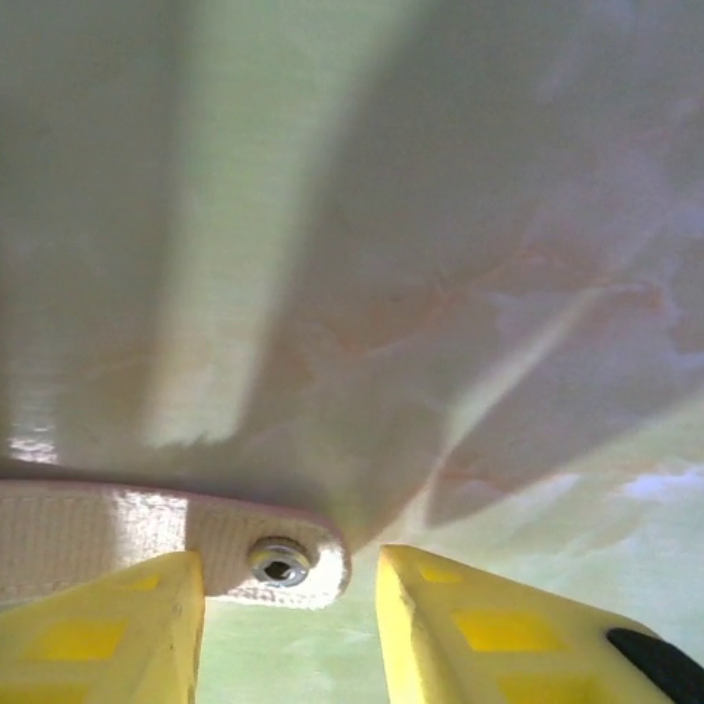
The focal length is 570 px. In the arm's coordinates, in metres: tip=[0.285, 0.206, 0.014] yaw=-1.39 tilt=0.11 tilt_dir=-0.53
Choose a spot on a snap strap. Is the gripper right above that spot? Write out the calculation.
Snap strap: pixel (129, 543)
Where the gripper would land: (289, 568)
Error right in the picture ≈ -0.025 m
Error up in the picture ≈ 0.007 m
Picture right, in the arm's axes = (cos(yaw), sin(yaw)) = (cos(-1.39), sin(-1.39)) = (0.180, -0.984)
Picture up, in the arm's axes = (-sin(yaw), cos(yaw)) = (0.984, 0.180)
Move = error right × picture right + error up × picture up = -0.025 × (0.180, -0.984) + 0.007 × (0.984, 0.180) = (0.002, 0.026) m
Goal = tip + move = (0.285, 0.206) + (0.002, 0.026) = (0.287, 0.232) m
Length of the move = √(0.002² + 0.026²) = 0.026 m
Lined up (within 0.02 m)? 0.026 ≥ 0.02, so no
